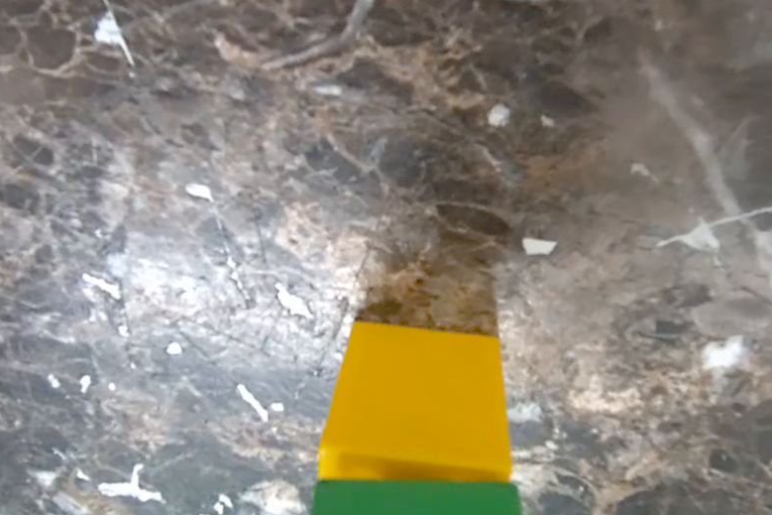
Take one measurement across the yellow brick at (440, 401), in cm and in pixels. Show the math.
Actual size ≈ 3.1 cm
Edge pixels: (333, 400), (505, 403)
Size in the image = sqrt((505 - 333)^2 + (403 - 400)^2) = 172 px
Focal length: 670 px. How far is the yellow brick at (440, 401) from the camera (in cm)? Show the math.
Depth = focal length * actual size / size in the image = 670 * 3.1 / 172 = 12.1 cm
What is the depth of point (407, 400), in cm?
11.9
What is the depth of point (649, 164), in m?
0.127
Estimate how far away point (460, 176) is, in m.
0.130
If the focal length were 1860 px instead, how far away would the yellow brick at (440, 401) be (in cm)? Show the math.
Depth = focal length * actual size / size in the image = 1860 * 3.1 / 172 = 33.5 cm
